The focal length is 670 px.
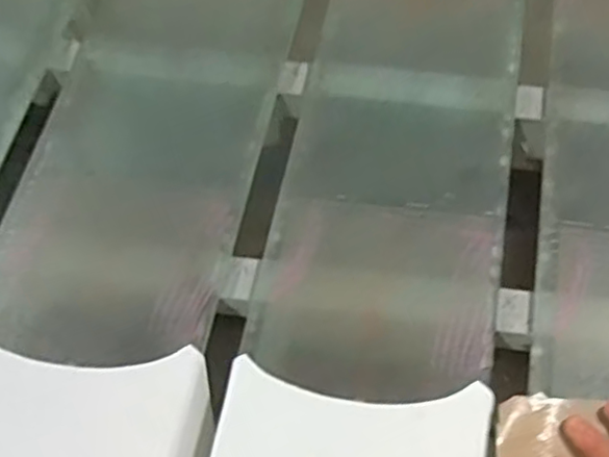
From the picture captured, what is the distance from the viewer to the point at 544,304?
519 millimetres

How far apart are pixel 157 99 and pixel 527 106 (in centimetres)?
35.3

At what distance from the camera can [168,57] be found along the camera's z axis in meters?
0.727

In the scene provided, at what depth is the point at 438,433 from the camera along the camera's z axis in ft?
1.560

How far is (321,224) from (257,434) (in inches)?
7.24

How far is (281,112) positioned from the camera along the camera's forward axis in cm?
66.4

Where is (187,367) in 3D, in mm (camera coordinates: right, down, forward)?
(-86, 111, 549)

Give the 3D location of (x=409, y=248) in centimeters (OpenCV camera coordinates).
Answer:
(9.1, 1.7, 56.1)

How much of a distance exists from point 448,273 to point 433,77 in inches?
8.48

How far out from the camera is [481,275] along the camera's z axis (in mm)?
541

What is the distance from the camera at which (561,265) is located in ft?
1.752

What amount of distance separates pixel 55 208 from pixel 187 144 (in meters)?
0.124

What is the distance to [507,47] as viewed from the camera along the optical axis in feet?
2.178

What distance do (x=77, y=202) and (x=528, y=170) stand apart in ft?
1.298

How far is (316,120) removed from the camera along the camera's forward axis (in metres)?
0.645

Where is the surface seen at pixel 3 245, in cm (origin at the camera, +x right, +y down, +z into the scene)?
(-24.5, 1.8, 63.6)

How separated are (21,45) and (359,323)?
18.26 inches

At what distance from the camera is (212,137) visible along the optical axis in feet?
2.167
